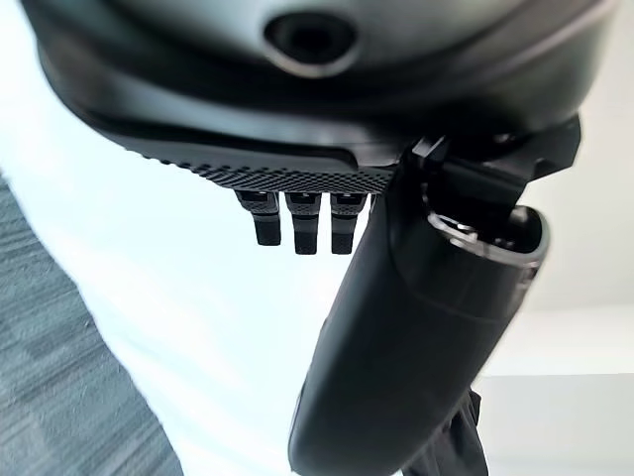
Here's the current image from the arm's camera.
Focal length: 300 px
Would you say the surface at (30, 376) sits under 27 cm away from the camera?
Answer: Nope.
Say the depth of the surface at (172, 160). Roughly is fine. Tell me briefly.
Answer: 7 cm from the camera.
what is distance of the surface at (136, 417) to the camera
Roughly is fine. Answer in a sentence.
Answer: That's 67 cm.
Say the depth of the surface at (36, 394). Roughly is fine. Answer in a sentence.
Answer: I'd say 53 cm.
